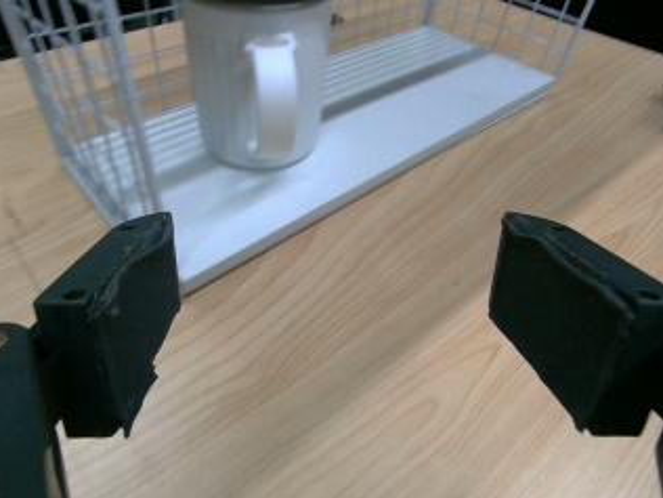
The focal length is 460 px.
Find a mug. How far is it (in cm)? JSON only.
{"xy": [257, 38], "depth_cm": 22.8}
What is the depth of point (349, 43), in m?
0.487
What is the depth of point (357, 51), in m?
0.439
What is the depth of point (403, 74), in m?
0.407
